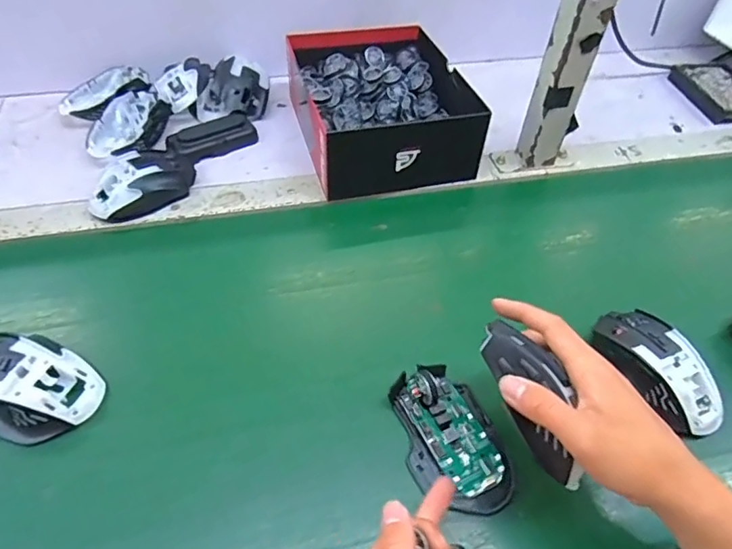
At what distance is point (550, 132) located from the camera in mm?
588

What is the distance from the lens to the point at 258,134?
25.96 inches

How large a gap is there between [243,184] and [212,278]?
0.481 feet

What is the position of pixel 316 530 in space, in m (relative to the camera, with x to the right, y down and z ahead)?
(-0.034, 0.176, 0.349)

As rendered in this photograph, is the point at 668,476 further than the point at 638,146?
No

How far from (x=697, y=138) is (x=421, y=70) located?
0.39 m

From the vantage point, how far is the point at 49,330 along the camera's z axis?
437mm

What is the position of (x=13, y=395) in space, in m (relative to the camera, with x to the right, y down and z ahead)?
(-0.256, 0.088, 0.370)

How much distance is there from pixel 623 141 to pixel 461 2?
33.2 cm

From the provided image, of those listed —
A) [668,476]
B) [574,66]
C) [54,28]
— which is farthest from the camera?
[54,28]

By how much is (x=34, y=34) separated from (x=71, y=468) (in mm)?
703

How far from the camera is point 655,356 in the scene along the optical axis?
41.1cm

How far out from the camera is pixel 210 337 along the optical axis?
45.5 cm

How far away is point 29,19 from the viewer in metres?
0.78

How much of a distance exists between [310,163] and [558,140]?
0.30 metres

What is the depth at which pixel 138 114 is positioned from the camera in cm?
64.3

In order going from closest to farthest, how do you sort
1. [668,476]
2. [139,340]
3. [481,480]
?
1. [668,476]
2. [481,480]
3. [139,340]

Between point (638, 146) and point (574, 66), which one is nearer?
point (574, 66)

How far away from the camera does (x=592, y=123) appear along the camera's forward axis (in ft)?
2.28

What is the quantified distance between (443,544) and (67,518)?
0.826 ft

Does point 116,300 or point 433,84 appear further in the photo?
point 433,84

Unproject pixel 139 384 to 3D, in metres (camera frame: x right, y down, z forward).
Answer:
(-0.186, 0.090, 0.416)

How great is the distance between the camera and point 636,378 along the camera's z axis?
41.7 cm
